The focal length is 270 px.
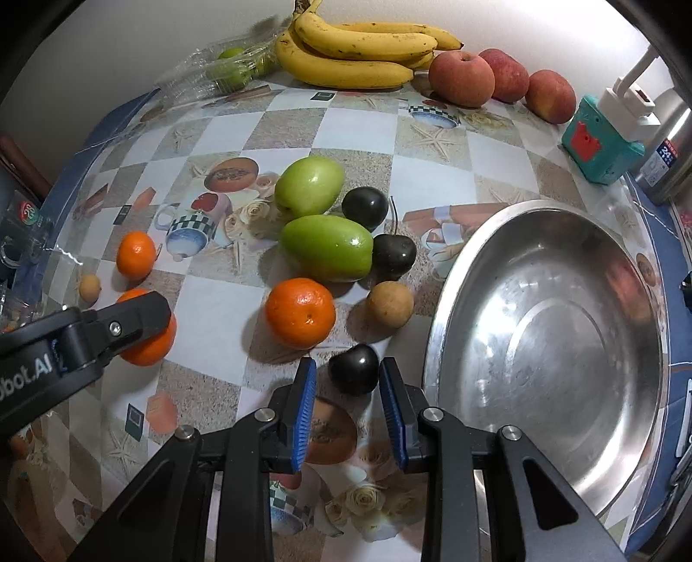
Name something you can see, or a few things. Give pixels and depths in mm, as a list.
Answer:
- dark plum (354,374): 122 mm
- steel bowl (446,311): 118 mm

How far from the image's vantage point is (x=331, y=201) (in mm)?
156

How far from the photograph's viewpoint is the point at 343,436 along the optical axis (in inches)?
5.23

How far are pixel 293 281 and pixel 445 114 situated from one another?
22.8cm

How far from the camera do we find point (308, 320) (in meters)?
0.126

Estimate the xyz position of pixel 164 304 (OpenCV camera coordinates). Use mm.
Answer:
(-84, 3, 103)

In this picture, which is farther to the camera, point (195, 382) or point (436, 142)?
point (436, 142)

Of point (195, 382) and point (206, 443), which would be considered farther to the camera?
point (195, 382)

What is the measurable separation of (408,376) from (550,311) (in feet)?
0.374

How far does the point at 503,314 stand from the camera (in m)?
0.147

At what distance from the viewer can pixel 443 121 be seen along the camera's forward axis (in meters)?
0.201

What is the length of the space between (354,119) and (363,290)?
6.52 inches

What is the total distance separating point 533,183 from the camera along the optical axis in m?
0.177

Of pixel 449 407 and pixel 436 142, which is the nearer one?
pixel 449 407

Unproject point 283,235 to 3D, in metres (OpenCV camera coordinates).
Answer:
(-0.035, -0.035, 0.145)

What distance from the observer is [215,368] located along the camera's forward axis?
147mm

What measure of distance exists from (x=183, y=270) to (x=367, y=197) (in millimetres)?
141

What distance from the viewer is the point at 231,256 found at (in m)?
0.171
